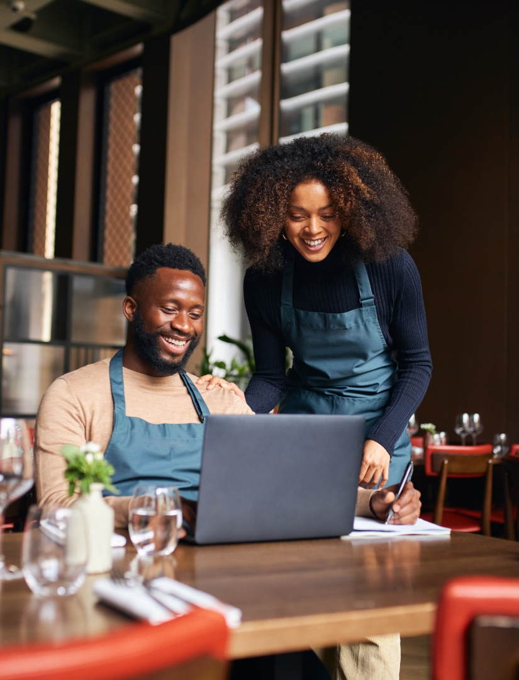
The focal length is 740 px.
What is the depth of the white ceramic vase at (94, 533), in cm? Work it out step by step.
Edges: (90, 484), (110, 568)
Physical span ≈ 13.1 cm
Apparent span = √((110 − 90)² + (568 − 484)²) = 86 px
Depth = focal length × physical span / apparent span = 740 × 13.1 / 86 = 112.7 cm
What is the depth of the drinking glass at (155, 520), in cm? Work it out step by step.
Edges: (155, 484), (155, 555)
Physical span ≈ 11.2 cm
Apparent span = 555 − 484 = 71 px
Depth = focal length × physical span / apparent span = 740 × 11.2 / 71 = 116.7 cm
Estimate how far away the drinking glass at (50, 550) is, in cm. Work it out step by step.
Edges: (54, 505), (54, 595)
Physical span ≈ 11.4 cm
Apparent span = 595 − 505 = 90 px
Depth = focal length × physical span / apparent span = 740 × 11.4 / 90 = 93.7 cm
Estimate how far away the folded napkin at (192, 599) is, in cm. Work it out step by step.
Edges: (155, 578), (240, 621)
Physical span ≈ 12.0 cm
Apparent span = √((240 − 155)² + (621 − 578)²) = 95 px
Depth = focal length × physical span / apparent span = 740 × 12.0 / 95 = 93.5 cm
